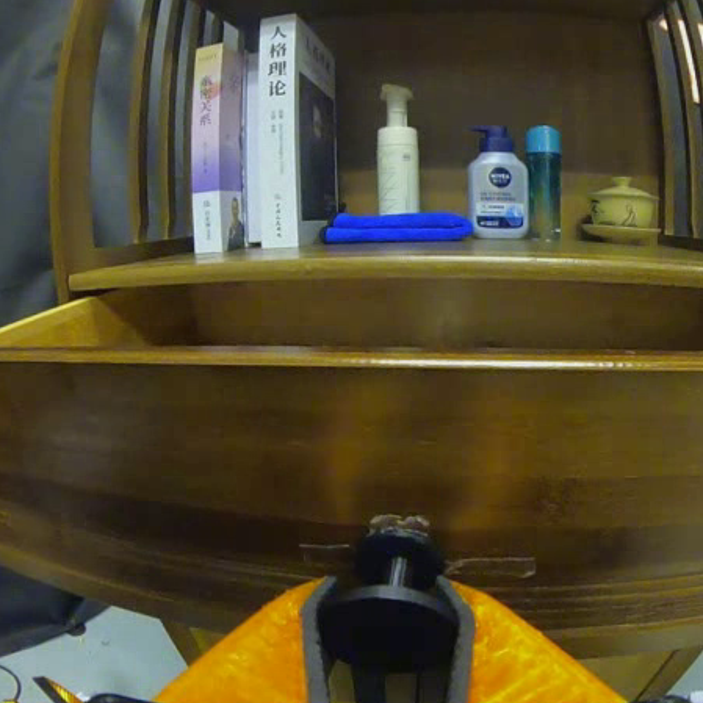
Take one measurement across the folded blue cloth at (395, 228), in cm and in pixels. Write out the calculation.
Real size ≈ 13.5 cm
Opposite edges: (324, 228), (473, 228)
Size in pixels = 473 - 324 = 149 px
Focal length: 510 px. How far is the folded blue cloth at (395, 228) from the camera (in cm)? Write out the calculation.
Distance from the camera = focal length * real size / size in pixels = 510 * 13.5 / 149 = 46.2 cm
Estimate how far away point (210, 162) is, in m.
0.40
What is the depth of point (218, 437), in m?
0.15
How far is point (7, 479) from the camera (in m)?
0.17
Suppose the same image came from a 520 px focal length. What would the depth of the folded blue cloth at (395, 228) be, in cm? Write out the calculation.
Distance from the camera = focal length * real size / size in pixels = 520 * 13.5 / 149 = 47.1 cm
